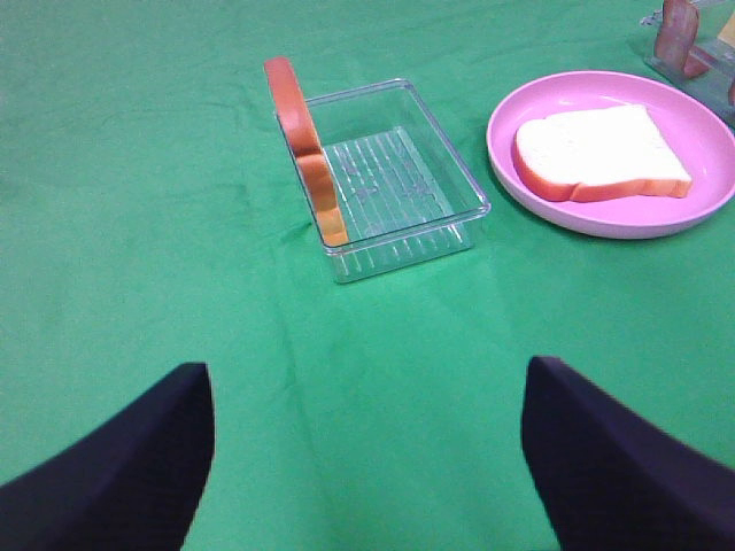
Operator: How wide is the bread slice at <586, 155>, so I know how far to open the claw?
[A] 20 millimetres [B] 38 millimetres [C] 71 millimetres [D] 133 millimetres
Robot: D
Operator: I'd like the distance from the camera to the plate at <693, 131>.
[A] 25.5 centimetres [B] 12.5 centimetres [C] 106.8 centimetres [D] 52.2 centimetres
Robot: D
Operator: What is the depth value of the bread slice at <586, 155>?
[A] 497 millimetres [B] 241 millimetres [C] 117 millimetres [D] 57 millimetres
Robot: A
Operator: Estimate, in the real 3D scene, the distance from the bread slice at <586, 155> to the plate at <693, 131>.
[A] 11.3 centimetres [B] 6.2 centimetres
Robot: A
